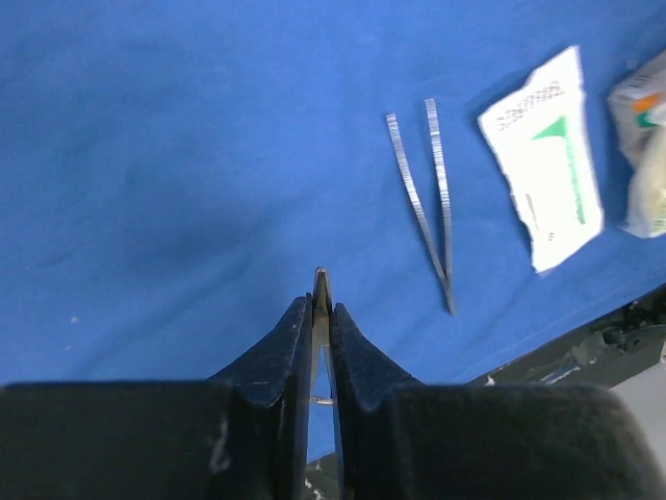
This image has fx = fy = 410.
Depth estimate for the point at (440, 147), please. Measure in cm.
20.7 cm
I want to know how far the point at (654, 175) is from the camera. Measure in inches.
8.8 in
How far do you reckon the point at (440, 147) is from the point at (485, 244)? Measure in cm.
7.3 cm
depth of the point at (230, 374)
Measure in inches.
3.0 in
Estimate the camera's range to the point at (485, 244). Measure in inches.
9.7 in
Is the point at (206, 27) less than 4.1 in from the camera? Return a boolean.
false
